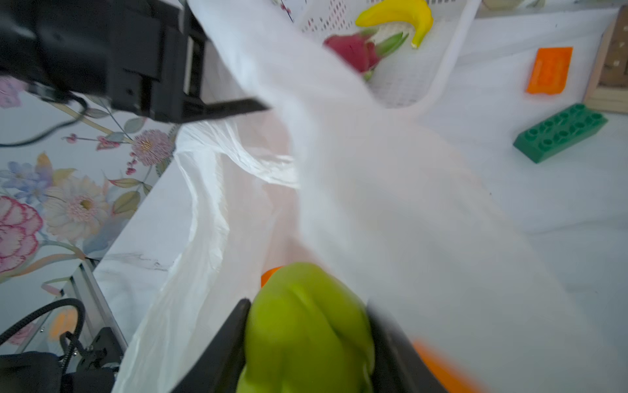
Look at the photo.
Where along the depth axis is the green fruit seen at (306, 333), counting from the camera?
7.2 centimetres.
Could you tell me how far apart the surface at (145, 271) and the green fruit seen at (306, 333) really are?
46.9 centimetres.
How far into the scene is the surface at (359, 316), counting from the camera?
7.8 centimetres.
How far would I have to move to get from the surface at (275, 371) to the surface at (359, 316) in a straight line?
3.2 centimetres.
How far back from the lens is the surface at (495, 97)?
29.4 centimetres.
